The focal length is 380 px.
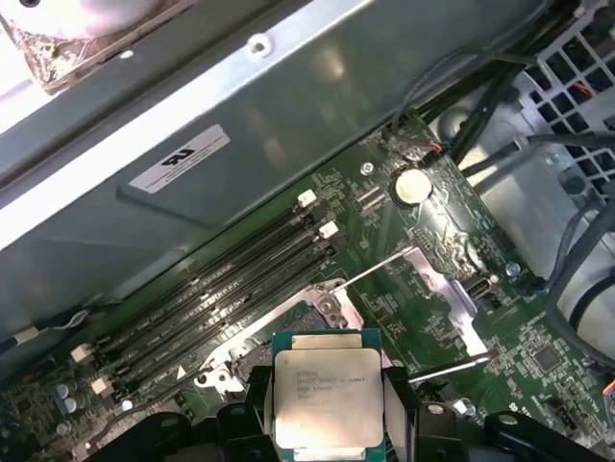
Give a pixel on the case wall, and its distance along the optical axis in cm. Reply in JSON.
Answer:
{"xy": [317, 125], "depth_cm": 16.1}

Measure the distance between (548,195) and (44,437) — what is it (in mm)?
330

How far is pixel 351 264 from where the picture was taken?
0.717ft

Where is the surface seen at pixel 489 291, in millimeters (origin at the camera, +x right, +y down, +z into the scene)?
(105, 32, 215)

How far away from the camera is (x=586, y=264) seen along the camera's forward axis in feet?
0.750

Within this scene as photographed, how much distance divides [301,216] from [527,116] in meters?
0.157

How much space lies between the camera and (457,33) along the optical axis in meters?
0.162

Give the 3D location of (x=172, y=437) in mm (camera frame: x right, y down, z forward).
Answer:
(-36, 55, 103)

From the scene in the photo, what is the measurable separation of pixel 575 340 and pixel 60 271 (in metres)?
0.247

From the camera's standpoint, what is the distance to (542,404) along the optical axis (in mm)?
211

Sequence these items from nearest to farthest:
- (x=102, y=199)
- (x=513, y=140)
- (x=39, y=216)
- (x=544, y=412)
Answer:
(x=39, y=216) → (x=102, y=199) → (x=544, y=412) → (x=513, y=140)

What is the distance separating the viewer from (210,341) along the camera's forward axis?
21.7cm

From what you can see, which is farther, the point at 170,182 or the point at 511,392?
the point at 511,392

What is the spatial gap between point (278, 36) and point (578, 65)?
187 mm

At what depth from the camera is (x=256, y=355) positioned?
21.3 cm

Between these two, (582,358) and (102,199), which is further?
(582,358)

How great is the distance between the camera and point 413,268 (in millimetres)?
222

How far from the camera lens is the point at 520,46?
0.220m
